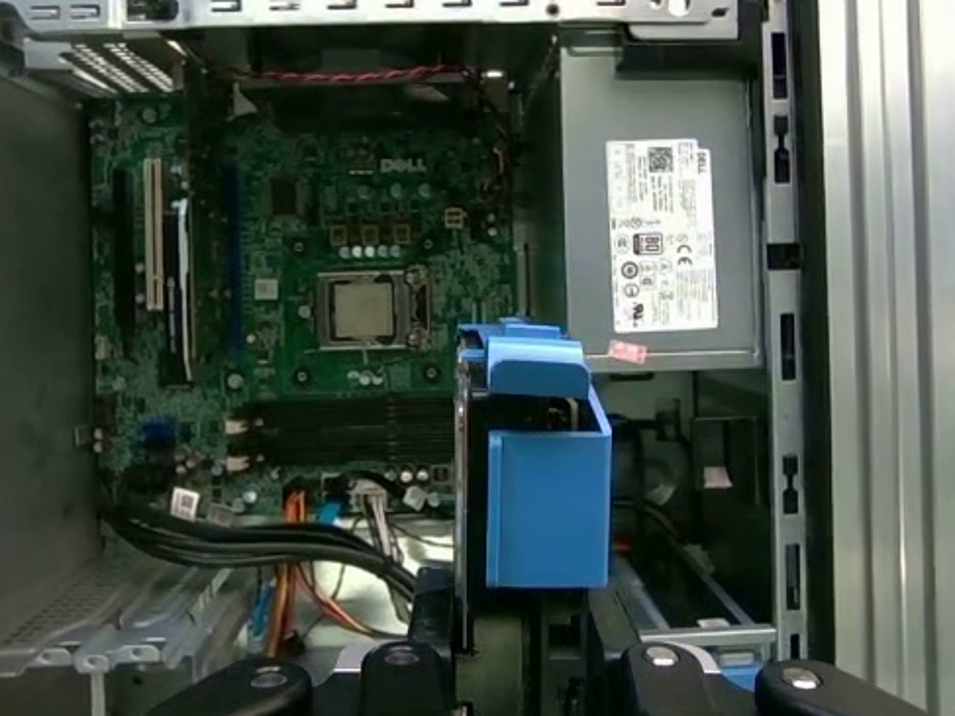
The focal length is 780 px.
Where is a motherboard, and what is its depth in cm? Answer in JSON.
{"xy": [289, 273], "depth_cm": 44.8}
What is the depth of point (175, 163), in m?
0.441
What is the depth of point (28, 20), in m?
0.290
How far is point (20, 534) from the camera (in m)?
0.365
